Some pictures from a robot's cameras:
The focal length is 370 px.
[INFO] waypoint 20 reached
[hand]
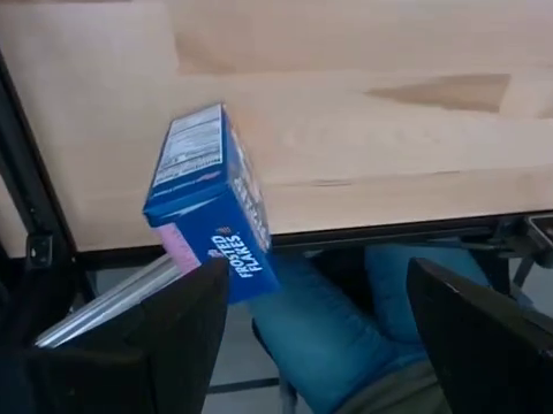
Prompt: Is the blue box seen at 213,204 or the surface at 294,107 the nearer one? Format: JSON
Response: {"answer": "blue box seen at 213,204"}

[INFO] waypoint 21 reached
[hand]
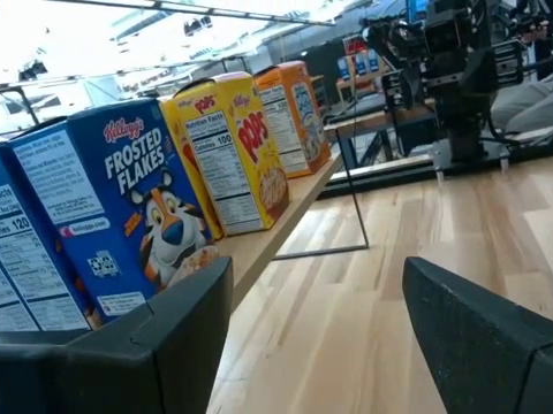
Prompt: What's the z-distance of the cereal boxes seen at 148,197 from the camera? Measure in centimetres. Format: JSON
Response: {"answer_cm": 20.6}

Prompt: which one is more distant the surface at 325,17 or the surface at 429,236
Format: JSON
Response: {"answer": "surface at 325,17"}

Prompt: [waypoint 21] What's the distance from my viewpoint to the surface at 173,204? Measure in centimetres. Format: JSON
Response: {"answer_cm": 22.3}

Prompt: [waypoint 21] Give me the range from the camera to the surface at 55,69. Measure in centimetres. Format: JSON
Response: {"answer_cm": 406.3}

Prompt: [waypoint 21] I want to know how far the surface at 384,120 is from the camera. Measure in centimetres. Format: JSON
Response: {"answer_cm": 173.7}

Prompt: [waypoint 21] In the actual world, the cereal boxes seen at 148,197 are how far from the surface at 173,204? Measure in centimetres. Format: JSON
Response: {"answer_cm": 2.0}

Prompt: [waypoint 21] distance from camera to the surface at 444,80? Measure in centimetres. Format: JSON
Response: {"answer_cm": 52.6}

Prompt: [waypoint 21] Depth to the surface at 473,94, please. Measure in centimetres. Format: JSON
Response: {"answer_cm": 48.3}

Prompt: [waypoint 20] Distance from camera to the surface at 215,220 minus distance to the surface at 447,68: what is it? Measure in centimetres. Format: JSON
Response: {"answer_cm": -9.8}

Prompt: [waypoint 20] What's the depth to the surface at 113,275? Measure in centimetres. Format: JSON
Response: {"answer_cm": 33.7}

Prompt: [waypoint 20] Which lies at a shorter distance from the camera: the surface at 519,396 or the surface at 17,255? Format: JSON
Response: {"answer": "surface at 519,396"}

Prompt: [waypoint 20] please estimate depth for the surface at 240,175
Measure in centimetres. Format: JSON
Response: {"answer_cm": 21.1}

